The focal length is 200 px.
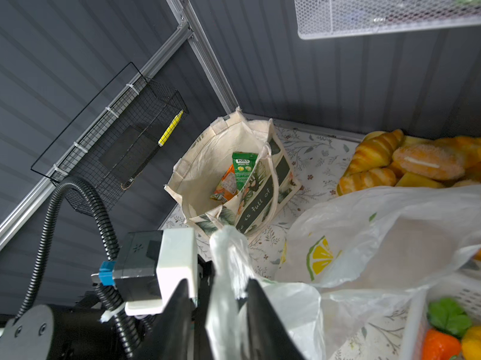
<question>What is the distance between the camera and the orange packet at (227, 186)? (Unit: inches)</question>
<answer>23.7 inches</answer>
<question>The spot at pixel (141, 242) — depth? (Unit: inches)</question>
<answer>4.6 inches</answer>
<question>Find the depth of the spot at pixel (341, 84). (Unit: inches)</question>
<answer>21.8 inches</answer>
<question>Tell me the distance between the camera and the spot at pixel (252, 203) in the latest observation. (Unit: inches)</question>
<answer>19.4 inches</answer>
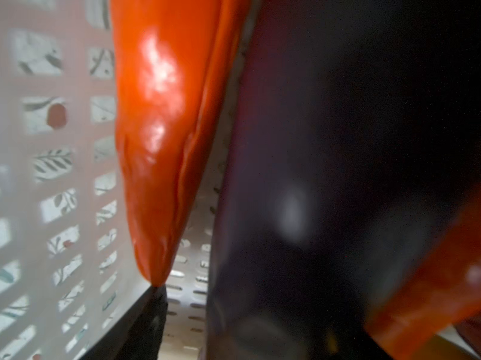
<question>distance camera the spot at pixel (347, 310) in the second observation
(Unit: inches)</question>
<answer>2.9 inches</answer>
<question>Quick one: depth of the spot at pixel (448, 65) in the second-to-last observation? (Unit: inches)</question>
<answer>16.2 inches</answer>
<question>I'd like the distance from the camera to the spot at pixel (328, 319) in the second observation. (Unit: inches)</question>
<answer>2.8 inches</answer>
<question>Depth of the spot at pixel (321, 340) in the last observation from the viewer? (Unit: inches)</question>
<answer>2.9 inches</answer>
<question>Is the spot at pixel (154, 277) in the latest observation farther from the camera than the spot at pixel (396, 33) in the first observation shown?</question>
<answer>Nope</answer>
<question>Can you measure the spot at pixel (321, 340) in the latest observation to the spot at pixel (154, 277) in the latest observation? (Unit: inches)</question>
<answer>2.6 inches</answer>
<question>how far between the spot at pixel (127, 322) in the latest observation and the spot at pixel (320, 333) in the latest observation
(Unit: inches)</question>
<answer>2.6 inches</answer>
